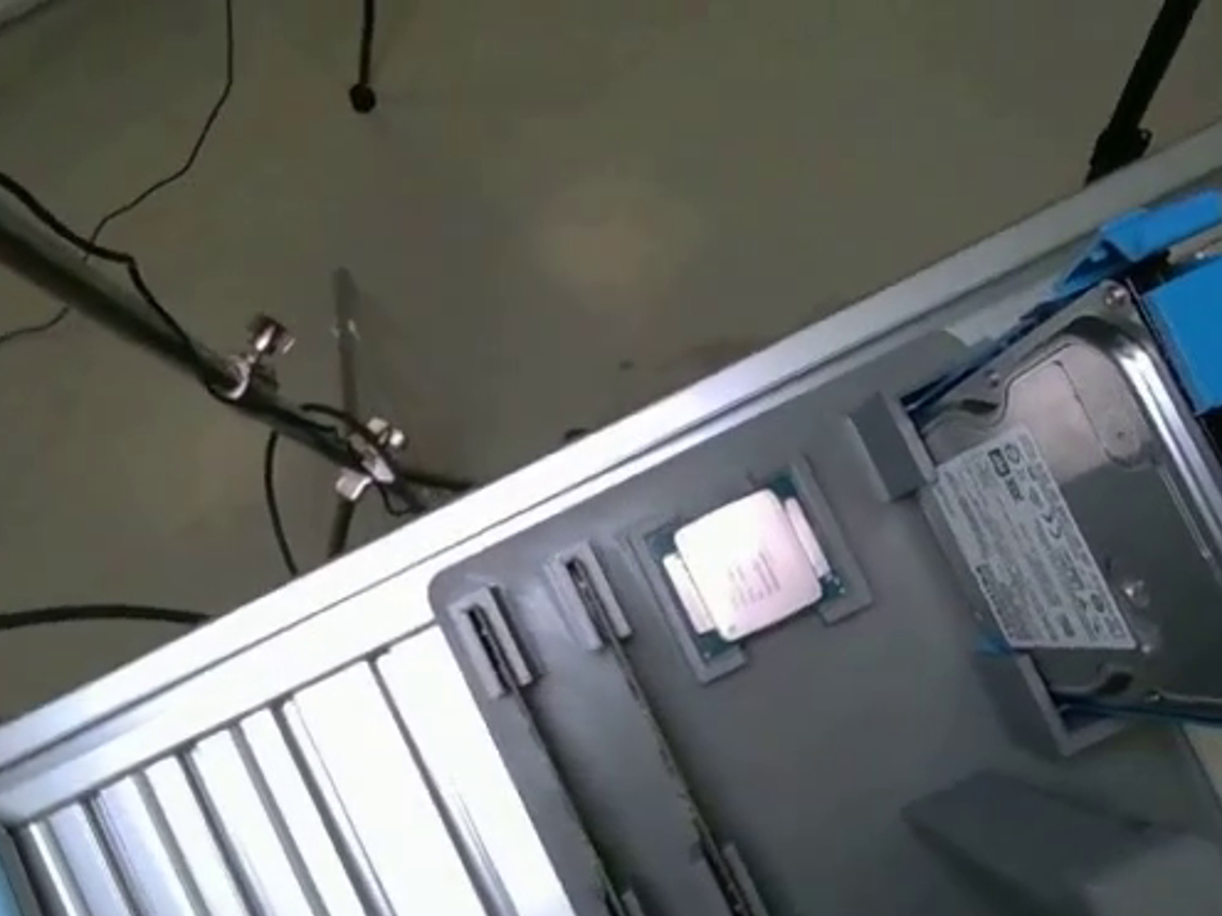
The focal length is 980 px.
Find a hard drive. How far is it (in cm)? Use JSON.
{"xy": [1055, 532], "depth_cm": 24.8}
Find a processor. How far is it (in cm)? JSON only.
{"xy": [751, 566], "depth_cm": 32.4}
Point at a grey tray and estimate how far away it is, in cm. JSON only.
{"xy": [857, 739], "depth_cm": 33.2}
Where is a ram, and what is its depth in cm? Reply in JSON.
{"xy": [665, 754], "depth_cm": 33.1}
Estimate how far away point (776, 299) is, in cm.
121.0
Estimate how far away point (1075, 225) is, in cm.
34.6
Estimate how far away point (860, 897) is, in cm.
32.9
